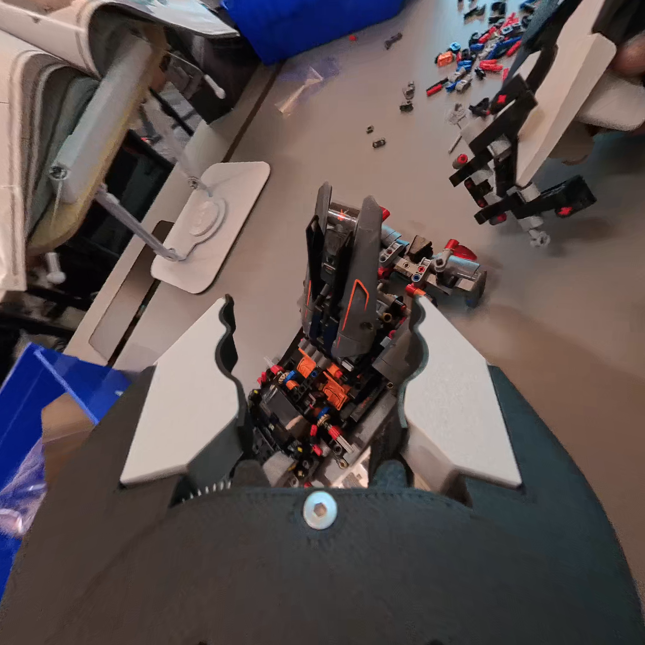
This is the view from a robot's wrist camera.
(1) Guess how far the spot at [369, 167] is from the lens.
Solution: 31.9 cm
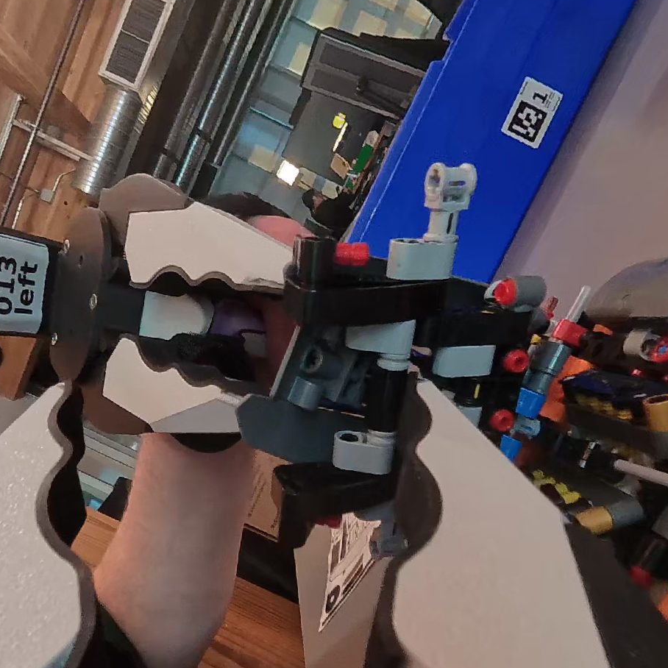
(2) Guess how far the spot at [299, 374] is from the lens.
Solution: 14.5 cm
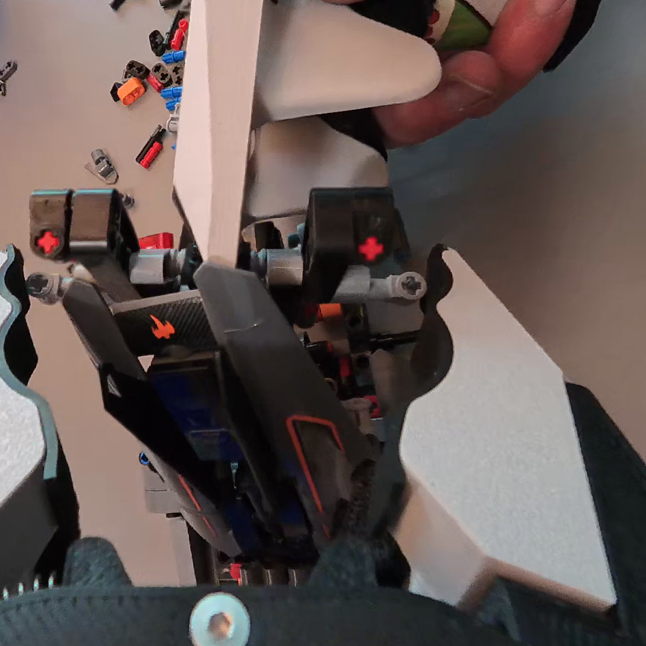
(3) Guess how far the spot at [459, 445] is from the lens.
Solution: 8.0 cm
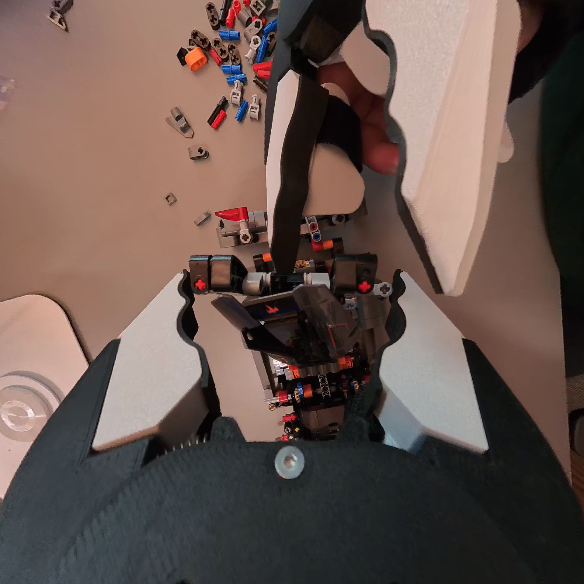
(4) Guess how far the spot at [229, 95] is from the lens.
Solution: 20.2 cm
